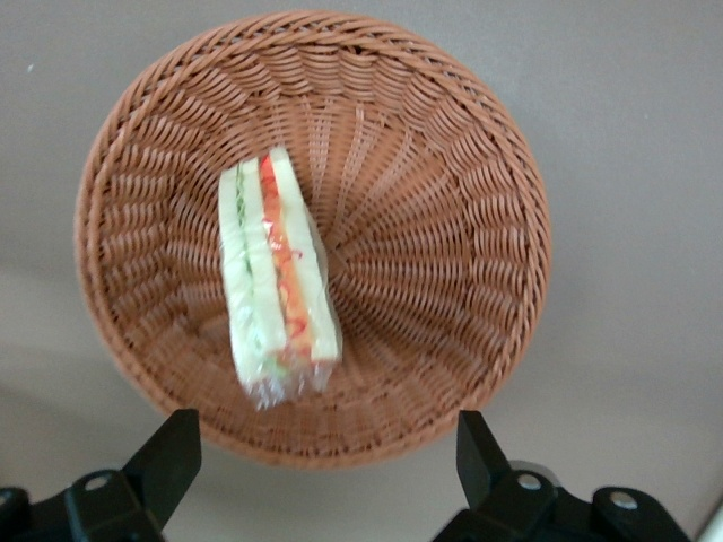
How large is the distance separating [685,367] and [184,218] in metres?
0.40

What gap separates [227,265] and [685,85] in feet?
1.03

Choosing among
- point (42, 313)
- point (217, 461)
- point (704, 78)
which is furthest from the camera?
point (217, 461)

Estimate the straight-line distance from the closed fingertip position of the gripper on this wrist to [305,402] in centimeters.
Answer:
18.6

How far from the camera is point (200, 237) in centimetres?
30.7

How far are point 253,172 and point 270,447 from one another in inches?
7.55

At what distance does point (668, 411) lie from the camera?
361mm

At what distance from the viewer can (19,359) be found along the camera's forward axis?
355mm

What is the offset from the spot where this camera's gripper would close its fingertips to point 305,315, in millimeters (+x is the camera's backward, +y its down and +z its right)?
(-54, -33, -17)

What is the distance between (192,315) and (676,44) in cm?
37.7

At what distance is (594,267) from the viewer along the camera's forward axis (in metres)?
0.33

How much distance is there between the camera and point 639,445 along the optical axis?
0.37 m

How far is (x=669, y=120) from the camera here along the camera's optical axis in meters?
0.29

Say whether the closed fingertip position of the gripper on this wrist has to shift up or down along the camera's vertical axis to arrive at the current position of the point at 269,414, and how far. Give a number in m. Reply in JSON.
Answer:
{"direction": "down", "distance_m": 0.051}

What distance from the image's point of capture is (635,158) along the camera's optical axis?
0.30 m

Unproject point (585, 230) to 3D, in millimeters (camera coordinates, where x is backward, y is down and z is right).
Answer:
(-316, -33, 160)

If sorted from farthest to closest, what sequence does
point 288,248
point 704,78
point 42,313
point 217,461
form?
point 217,461 → point 42,313 → point 704,78 → point 288,248

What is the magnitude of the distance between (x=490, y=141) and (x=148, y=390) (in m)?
0.27

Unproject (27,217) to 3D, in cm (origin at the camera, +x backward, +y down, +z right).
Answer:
(-32.0, -4.4, -24.8)

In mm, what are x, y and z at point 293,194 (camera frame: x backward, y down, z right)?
(-258, -48, -42)

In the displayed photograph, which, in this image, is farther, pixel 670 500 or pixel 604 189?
pixel 670 500

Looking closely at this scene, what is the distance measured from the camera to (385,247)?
1.026ft

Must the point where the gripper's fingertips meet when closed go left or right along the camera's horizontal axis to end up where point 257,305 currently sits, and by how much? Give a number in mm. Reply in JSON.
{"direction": "left", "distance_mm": 42}

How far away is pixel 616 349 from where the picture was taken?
34.4cm

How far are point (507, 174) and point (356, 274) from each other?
0.12 m

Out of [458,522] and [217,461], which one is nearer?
[458,522]
